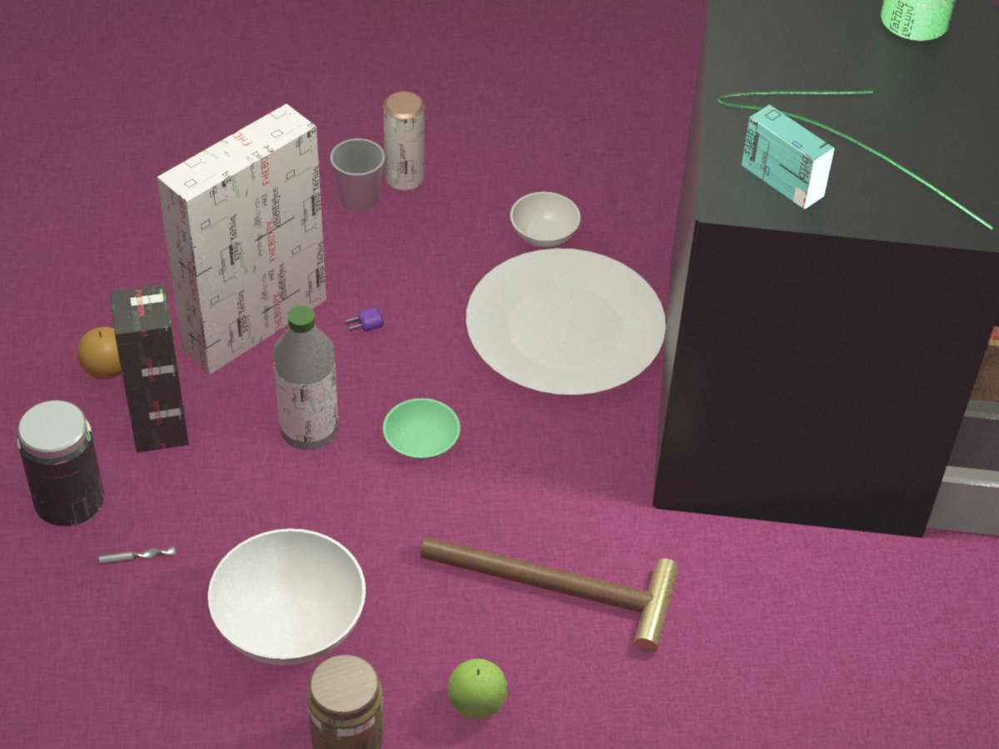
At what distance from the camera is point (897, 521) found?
2127mm

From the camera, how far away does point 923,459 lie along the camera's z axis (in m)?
2.041

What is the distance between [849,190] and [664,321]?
1.684ft

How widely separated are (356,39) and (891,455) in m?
1.087

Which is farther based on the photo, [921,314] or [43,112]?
[43,112]

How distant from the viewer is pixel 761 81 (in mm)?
1958

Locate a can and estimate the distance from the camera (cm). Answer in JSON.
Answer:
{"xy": [404, 141], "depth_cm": 243.0}

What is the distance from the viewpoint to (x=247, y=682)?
199.1 centimetres

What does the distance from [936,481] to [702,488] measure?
0.259 meters

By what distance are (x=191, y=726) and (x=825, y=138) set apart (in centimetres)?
89.6

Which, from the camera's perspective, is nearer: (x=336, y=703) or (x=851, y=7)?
(x=336, y=703)

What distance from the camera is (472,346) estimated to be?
2.320 m

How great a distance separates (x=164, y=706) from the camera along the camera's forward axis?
6.457ft

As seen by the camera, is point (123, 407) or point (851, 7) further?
point (123, 407)

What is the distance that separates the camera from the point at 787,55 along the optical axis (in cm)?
198.9

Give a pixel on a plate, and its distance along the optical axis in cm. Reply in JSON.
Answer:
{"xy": [565, 321], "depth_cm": 234.7}

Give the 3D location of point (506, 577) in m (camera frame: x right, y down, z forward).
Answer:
(0.008, 0.225, 2.074)

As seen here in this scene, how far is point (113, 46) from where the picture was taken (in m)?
2.684

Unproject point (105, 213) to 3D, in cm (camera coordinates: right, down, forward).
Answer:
(-51.9, -21.2, 245.6)
